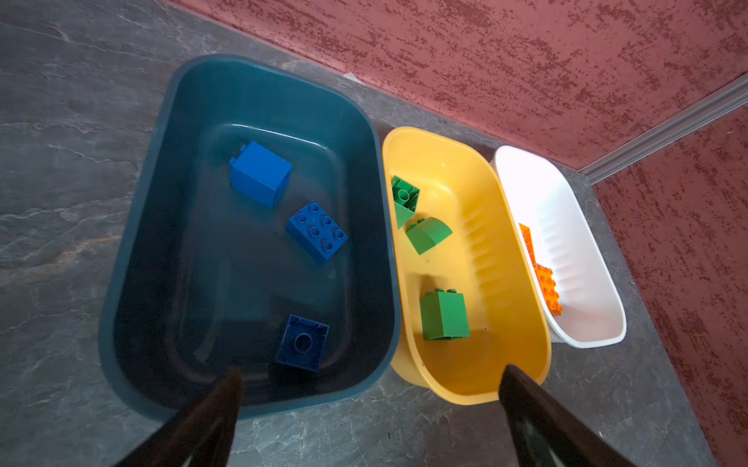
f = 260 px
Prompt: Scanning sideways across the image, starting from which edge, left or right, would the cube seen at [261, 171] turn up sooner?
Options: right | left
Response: left

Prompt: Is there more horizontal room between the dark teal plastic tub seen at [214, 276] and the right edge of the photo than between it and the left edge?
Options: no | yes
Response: yes

